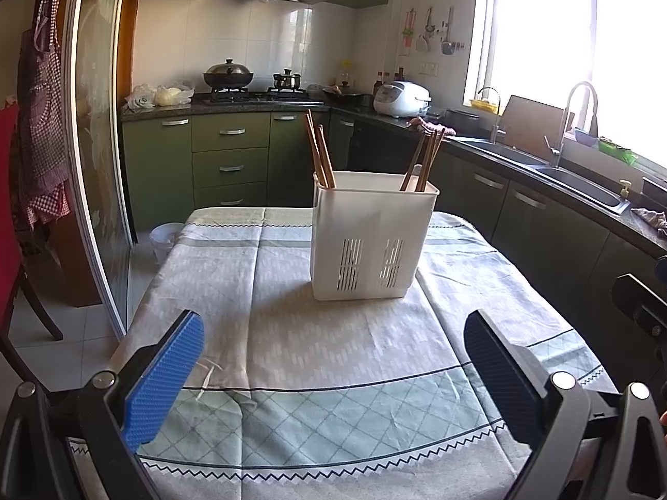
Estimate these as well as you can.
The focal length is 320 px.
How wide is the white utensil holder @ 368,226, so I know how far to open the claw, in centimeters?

13.7

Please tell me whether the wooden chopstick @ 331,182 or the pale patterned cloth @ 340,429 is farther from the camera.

wooden chopstick

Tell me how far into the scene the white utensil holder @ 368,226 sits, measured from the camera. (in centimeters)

35.9

